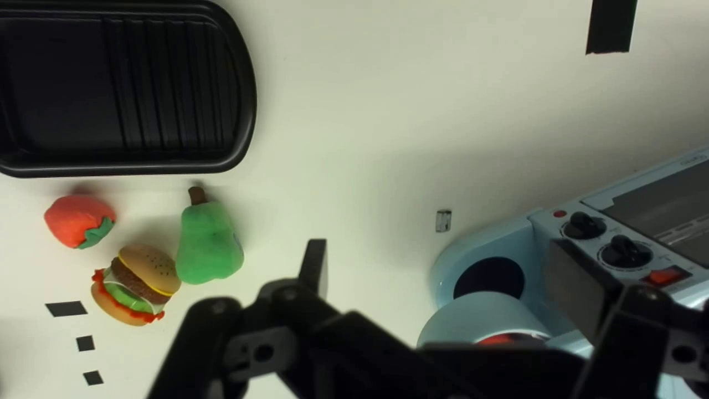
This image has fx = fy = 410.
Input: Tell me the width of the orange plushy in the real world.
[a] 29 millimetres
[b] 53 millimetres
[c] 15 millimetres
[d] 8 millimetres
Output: [b]
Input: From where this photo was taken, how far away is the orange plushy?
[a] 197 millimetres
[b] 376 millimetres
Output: [b]
